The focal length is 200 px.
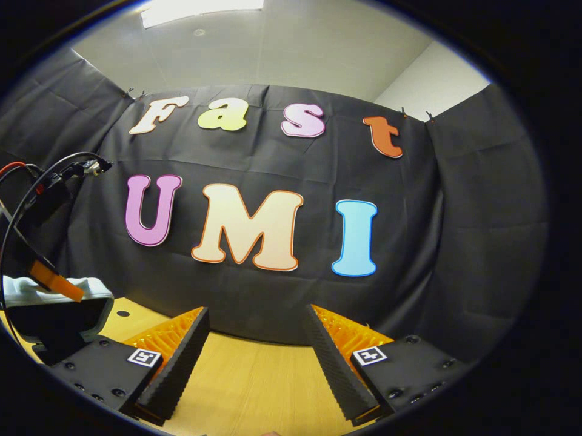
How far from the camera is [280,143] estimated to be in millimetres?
756

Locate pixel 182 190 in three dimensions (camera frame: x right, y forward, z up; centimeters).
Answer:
(-38.9, 62.1, 11.8)

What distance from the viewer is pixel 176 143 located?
0.685 meters

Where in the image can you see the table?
(247, 387)

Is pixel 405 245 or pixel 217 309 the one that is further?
pixel 405 245

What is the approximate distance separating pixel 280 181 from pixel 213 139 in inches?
14.49

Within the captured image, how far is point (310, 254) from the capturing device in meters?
0.645

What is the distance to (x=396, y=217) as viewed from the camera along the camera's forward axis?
0.694m

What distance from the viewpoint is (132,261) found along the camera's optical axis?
0.548 m

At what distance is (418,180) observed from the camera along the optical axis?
2.433 ft

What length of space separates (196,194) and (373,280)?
0.732m

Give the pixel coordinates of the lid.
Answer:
[53, 297]

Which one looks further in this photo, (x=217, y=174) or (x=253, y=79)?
(x=253, y=79)

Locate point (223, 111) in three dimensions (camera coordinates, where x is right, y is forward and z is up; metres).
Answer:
(-0.302, 0.768, 0.593)

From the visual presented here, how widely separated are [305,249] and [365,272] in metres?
0.243

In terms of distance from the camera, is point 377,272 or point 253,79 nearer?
point 377,272

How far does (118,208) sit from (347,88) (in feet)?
9.647

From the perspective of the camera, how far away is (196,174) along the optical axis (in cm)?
64.8

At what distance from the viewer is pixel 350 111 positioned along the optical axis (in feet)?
2.724
